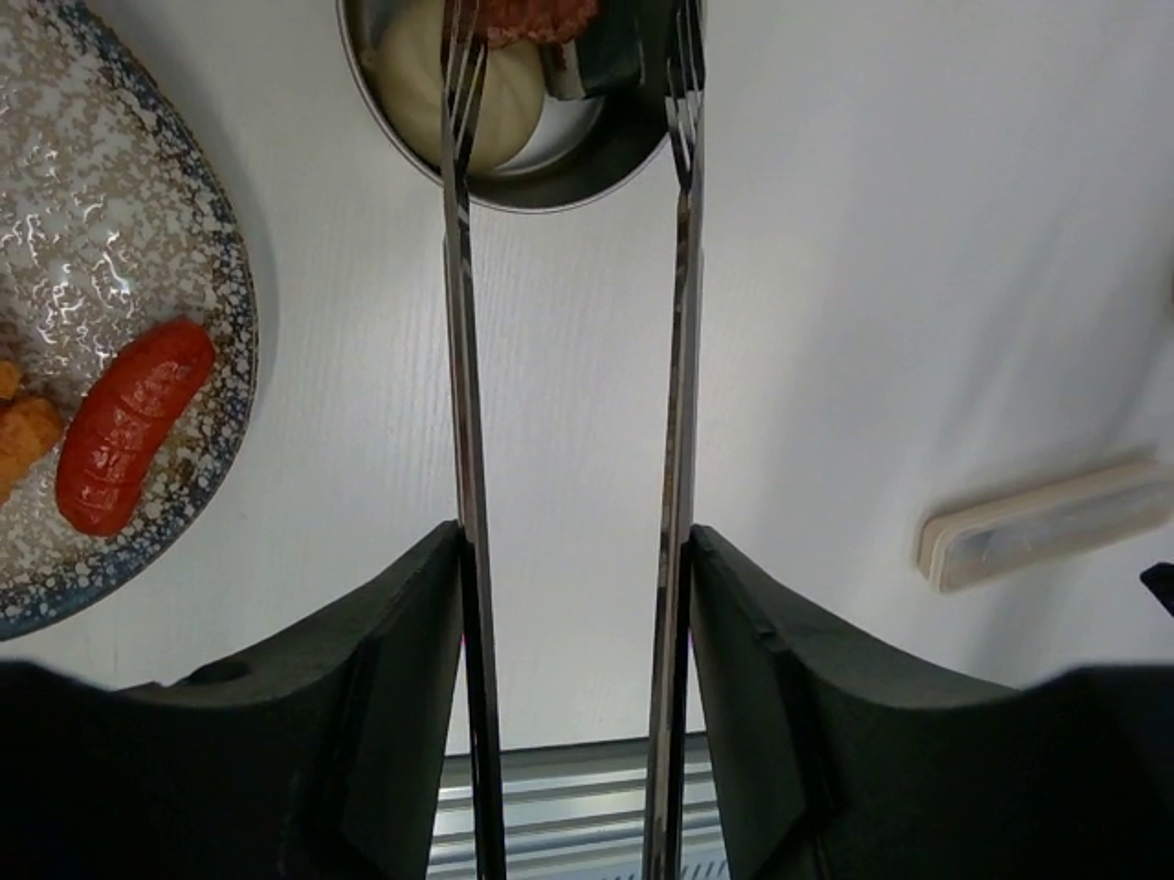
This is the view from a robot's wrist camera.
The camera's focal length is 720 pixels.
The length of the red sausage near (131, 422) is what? ~89 mm
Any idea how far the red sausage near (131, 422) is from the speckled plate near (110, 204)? ~76 mm
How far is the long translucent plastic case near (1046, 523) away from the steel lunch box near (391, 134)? ~468 mm
